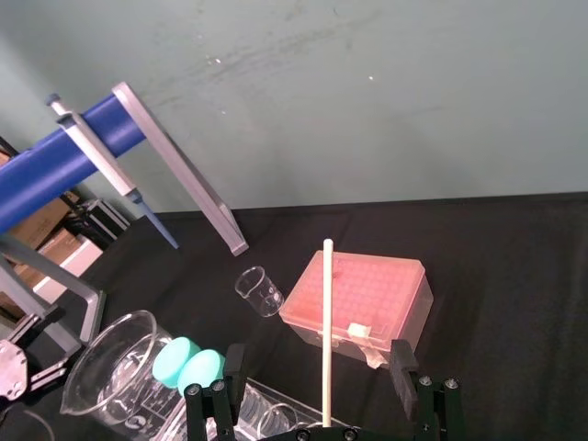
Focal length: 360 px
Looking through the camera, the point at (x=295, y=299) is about 35 cm away.
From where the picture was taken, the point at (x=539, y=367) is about 26 cm away.
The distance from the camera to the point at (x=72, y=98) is 119 cm.
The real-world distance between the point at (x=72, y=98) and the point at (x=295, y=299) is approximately 123 cm.
